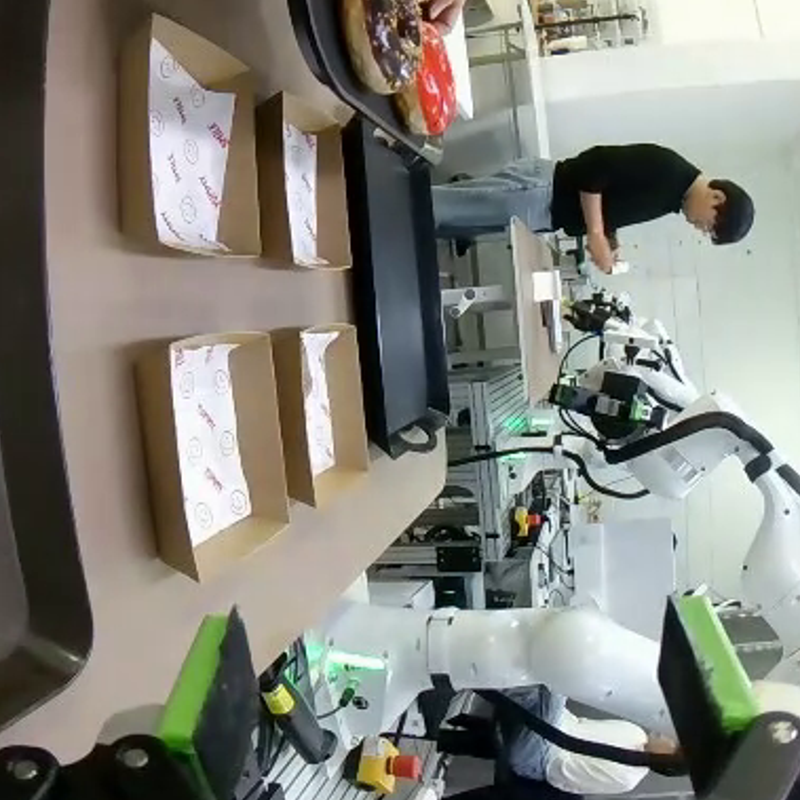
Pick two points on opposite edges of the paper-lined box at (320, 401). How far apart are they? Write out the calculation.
Physical size ≈ 15.2 cm
Opposite edges: (313, 328), (330, 501)
Apparent size = √((330 - 313)² + (501 - 328)²) = 174 px
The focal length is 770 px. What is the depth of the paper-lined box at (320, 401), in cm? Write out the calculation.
Distance = focal length · physical size / apparent size = 770 · 15.2 / 174 = 67.3 cm
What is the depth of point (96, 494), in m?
0.380
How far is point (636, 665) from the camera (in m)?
0.898
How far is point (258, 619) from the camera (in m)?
0.540
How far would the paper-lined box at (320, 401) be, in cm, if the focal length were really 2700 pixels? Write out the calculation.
Distance = focal length · physical size / apparent size = 2700 · 15.2 / 174 = 235.9 cm
